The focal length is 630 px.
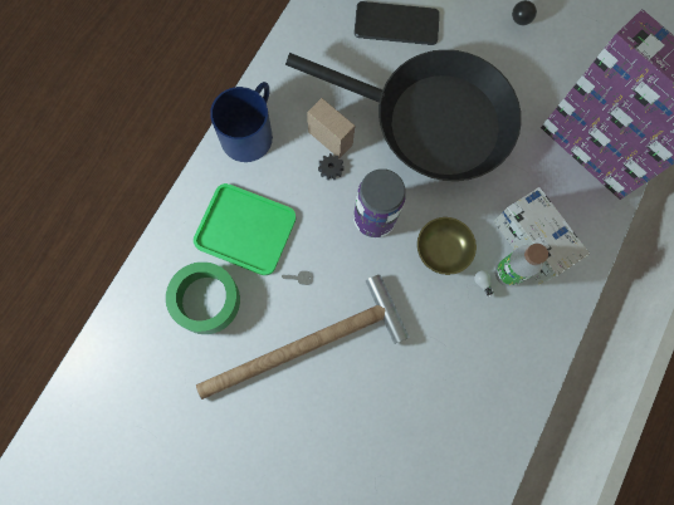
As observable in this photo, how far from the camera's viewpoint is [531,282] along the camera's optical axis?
1.025 metres

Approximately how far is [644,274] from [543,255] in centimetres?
25.5

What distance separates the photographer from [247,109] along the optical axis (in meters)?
1.059

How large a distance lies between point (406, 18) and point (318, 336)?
23.33 inches

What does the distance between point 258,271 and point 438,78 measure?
1.527ft

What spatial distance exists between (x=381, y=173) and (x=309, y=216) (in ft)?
0.594

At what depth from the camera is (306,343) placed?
0.968 m

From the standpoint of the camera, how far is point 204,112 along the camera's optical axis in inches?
76.14

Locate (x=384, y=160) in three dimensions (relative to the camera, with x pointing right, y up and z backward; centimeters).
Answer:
(8.0, 15.8, -106.7)

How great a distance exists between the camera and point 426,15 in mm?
1124

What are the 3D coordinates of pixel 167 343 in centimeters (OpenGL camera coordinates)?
(-26.6, -14.3, -98.8)

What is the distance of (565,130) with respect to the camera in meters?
1.037

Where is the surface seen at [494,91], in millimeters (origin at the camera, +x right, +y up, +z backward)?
(273, 280, -1080)

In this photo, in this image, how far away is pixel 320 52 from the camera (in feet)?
3.647

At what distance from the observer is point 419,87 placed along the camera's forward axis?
3.595 ft

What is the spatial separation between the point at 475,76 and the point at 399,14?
0.182 metres

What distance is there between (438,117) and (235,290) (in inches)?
18.07

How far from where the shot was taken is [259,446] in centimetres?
95.6
